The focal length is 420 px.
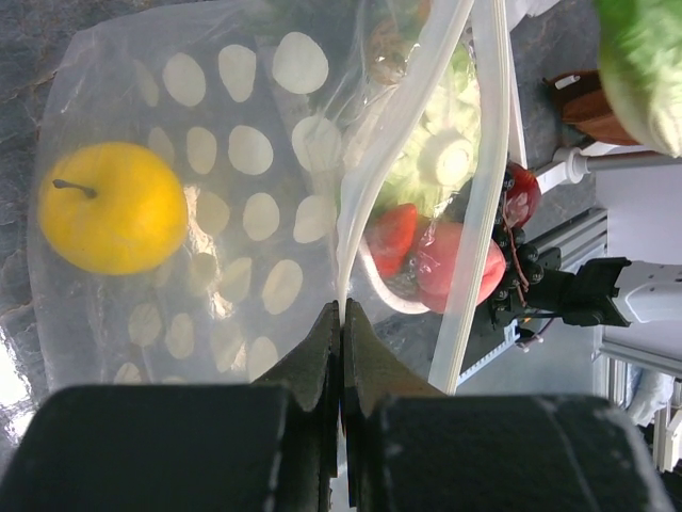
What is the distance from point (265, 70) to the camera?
11.89 inches

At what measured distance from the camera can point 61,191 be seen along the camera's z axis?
0.250m

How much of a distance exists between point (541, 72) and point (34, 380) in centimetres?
68.2

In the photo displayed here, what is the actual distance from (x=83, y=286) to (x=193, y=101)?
0.151 metres

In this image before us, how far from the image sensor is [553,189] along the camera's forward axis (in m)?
0.664

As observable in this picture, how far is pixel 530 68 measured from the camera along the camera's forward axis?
1.892ft

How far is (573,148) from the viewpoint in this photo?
0.638 metres

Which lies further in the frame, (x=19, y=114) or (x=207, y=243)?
(x=207, y=243)

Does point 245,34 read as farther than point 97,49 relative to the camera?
Yes

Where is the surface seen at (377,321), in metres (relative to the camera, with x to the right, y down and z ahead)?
(0.033, 0.067, 0.444)

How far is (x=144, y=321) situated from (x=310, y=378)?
0.272m

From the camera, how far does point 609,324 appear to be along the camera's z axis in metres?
0.530

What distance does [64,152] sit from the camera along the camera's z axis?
26.2 centimetres

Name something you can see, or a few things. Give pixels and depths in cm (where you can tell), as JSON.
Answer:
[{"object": "yellow fruit", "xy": [112, 208], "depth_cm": 24.0}, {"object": "whitish zipper", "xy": [352, 224]}, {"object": "bag", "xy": [213, 213], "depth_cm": 32.1}]

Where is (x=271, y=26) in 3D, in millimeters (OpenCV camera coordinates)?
(-55, -168, 300)

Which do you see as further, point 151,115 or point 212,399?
point 151,115

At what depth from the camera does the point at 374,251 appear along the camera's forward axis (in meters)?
0.309

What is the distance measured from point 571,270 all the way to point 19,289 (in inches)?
30.65
